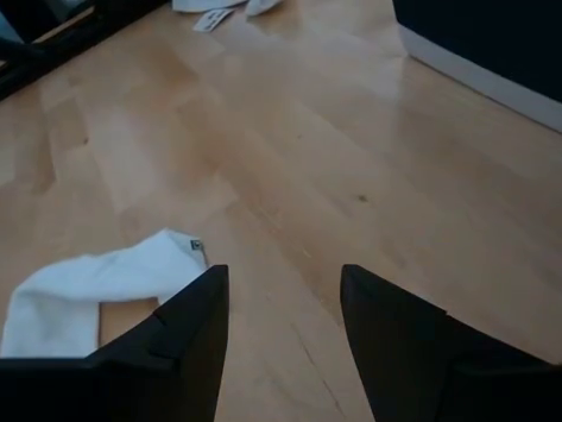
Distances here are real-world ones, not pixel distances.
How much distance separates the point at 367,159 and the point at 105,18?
47.3 centimetres

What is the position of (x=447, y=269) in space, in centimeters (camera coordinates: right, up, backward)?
(8.5, -3.0, -20.5)

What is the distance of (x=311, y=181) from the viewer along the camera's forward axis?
0.26 meters

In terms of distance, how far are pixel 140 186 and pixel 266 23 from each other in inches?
9.41

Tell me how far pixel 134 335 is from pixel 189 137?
0.939 ft

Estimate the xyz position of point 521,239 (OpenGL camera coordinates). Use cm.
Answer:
(12.1, -1.5, -20.5)

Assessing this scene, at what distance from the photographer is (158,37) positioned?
0.48 metres

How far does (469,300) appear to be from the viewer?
19.3 centimetres

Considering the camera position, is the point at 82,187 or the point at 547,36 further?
the point at 82,187

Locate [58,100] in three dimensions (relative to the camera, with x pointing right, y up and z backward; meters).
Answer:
(-0.275, 0.137, -0.451)

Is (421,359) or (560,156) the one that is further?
(560,156)

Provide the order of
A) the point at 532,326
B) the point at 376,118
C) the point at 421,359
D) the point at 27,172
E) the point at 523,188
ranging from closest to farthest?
the point at 421,359, the point at 532,326, the point at 523,188, the point at 376,118, the point at 27,172

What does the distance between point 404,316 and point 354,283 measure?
0.066 ft

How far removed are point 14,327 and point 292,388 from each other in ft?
0.58

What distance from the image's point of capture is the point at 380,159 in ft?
0.85

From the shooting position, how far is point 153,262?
23.3cm

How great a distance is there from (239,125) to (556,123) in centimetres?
21.2

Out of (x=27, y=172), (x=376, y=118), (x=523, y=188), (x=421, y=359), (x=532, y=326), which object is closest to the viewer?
(x=421, y=359)

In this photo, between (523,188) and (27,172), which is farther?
(27,172)

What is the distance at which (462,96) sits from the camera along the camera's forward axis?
0.901 feet

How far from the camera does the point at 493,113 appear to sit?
0.26 m

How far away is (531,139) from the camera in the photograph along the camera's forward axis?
0.784 ft

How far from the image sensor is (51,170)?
1.177 feet
